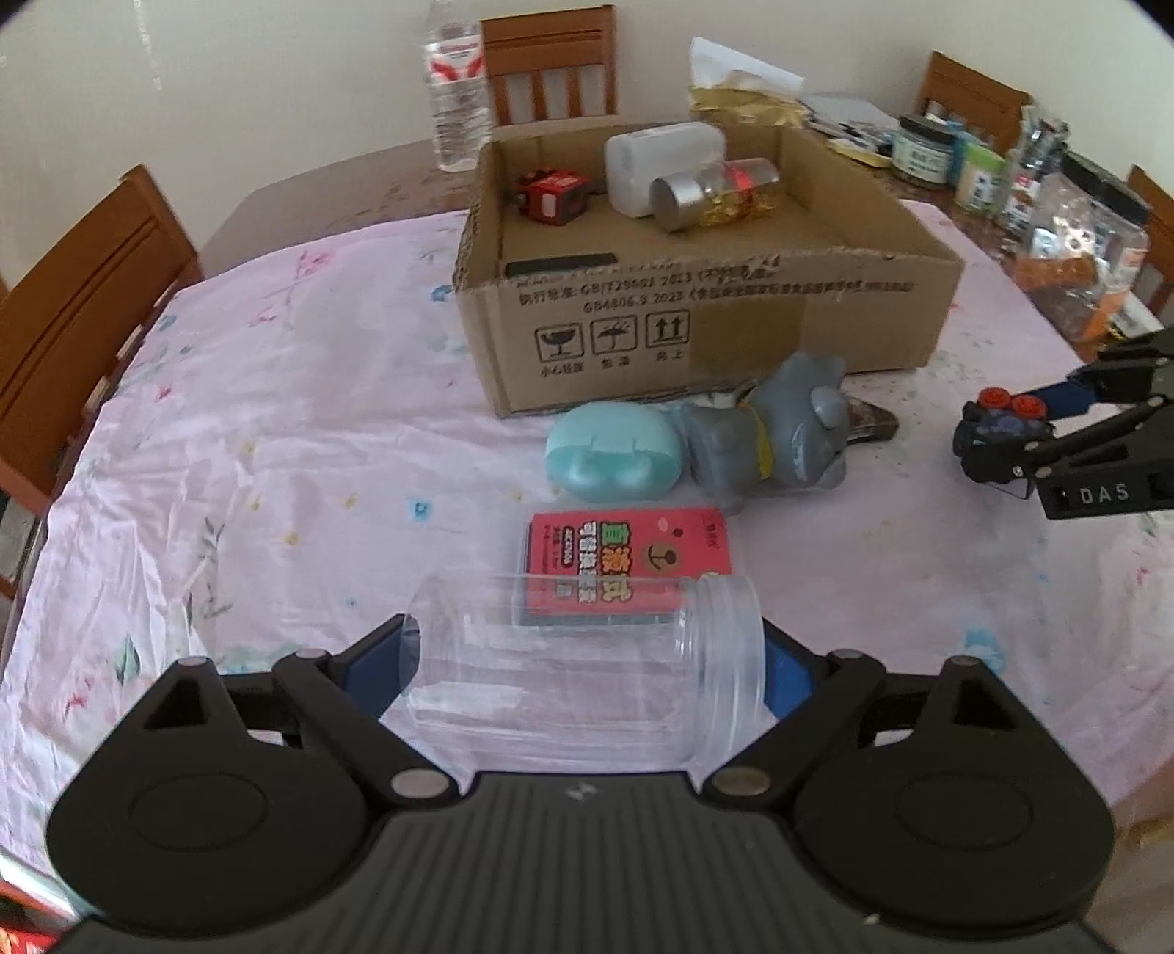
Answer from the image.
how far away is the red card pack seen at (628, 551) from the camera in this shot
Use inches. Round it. 8 inches
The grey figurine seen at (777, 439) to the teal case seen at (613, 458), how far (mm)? 66 millimeters
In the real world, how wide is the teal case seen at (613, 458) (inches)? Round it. 2 inches
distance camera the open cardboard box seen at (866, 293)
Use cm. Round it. 22 centimeters
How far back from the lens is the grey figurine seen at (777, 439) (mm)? 197 millimeters
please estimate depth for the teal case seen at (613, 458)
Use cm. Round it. 22 centimeters
